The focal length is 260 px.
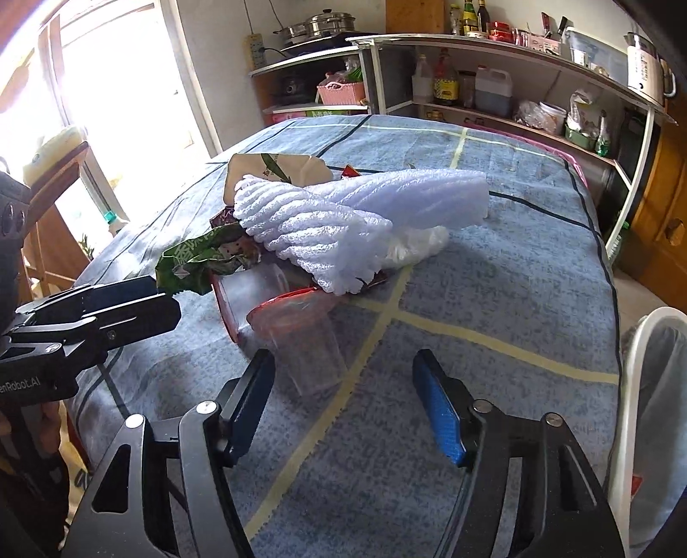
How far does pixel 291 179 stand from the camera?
0.683 feet

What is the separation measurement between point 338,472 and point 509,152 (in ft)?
1.239

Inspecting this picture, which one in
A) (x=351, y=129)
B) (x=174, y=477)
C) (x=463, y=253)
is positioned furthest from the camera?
(x=351, y=129)

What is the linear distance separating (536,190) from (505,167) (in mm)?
53

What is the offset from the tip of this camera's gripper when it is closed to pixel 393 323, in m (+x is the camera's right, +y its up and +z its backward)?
(0.027, 0.017, -0.013)

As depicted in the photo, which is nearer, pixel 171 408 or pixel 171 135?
pixel 171 408

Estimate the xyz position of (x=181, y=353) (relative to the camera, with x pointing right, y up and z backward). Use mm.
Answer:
(-104, -42, -146)

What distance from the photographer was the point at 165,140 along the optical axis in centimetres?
218.9

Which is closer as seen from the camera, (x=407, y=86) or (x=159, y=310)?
(x=159, y=310)

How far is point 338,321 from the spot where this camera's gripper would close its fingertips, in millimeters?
26

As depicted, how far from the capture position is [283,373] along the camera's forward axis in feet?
0.432

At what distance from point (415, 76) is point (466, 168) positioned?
3.389 ft

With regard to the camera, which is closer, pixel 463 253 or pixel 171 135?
pixel 463 253

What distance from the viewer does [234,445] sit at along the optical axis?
63 mm

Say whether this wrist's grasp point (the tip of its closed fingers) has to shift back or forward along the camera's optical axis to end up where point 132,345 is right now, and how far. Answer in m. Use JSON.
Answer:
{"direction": "forward", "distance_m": 0.024}

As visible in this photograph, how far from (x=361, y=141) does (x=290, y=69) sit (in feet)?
3.976

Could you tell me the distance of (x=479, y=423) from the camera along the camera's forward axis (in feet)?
0.209

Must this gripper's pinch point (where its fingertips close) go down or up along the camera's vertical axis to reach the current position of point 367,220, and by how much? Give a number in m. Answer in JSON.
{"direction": "up", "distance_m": 0.062}

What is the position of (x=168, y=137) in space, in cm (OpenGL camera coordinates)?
(-201.8, 175.7, -221.1)

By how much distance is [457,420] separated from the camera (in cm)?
6.8

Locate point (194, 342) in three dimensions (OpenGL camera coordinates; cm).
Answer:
(-9.7, -3.5, -15.2)

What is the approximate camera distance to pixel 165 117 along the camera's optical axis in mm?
2001

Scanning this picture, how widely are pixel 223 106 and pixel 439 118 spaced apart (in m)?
1.086

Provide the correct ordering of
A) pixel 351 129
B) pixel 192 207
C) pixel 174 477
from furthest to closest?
1. pixel 351 129
2. pixel 192 207
3. pixel 174 477

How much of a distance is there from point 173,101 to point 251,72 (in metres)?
1.932

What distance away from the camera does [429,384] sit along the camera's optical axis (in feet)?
0.304

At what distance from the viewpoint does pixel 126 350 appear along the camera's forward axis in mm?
152
